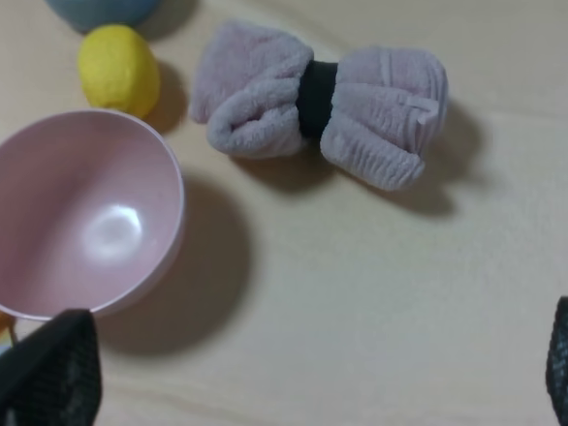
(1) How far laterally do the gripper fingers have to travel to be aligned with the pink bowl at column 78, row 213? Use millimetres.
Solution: 168 mm to the left
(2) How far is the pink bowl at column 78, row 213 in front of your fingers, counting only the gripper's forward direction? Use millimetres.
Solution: 319 mm
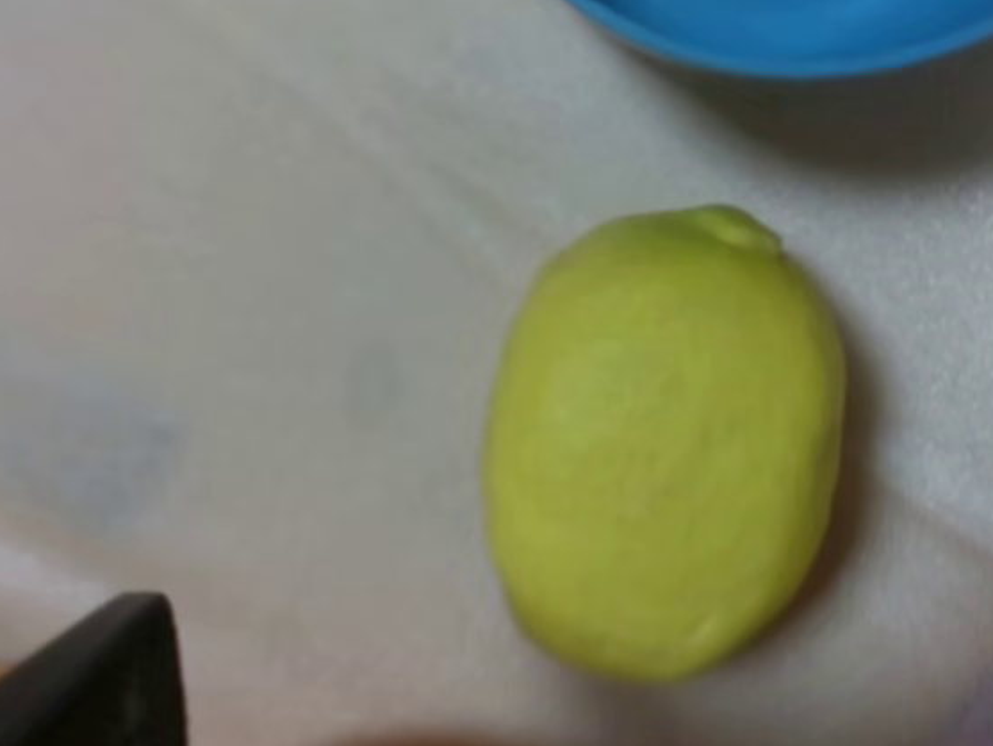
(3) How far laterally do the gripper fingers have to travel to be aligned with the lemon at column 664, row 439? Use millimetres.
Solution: 13 mm to the right
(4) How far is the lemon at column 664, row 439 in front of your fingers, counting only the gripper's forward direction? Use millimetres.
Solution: 38 mm
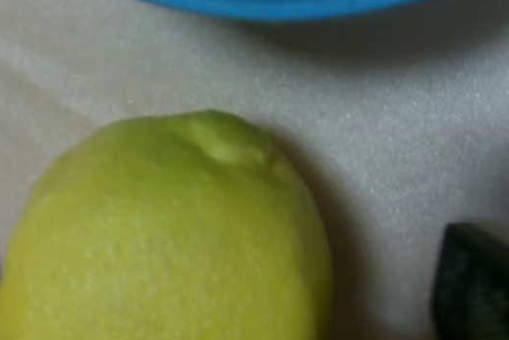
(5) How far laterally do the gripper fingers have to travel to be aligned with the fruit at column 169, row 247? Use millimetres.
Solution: 7 mm to the left
